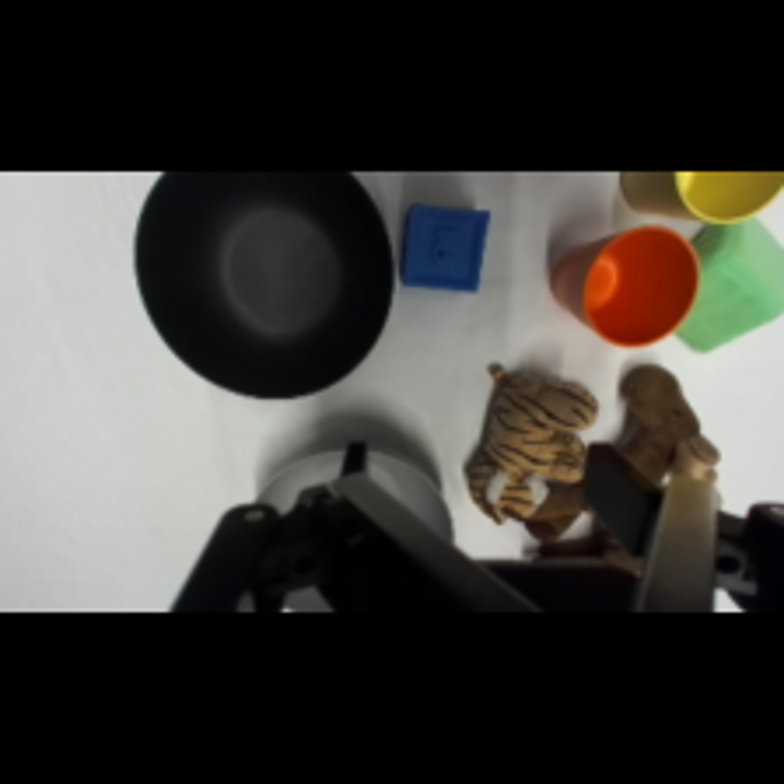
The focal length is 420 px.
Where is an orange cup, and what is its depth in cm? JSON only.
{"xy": [635, 288], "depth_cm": 33.9}
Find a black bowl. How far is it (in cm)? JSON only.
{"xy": [264, 285], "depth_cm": 35.3}
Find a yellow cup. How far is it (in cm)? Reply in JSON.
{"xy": [712, 197], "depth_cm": 31.7}
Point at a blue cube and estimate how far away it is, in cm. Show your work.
Location: (446, 250)
Edges: (408, 245), (485, 253)
Size in the image = √((485 − 408)² + (253 − 245)²) = 77 px
Real size ≈ 5.5 cm
Distance = focal length × real size / size in the image = 420 × 5.5 / 77 = 30.0 cm
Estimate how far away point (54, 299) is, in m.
0.35
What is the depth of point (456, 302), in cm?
36.3
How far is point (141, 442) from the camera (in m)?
0.39
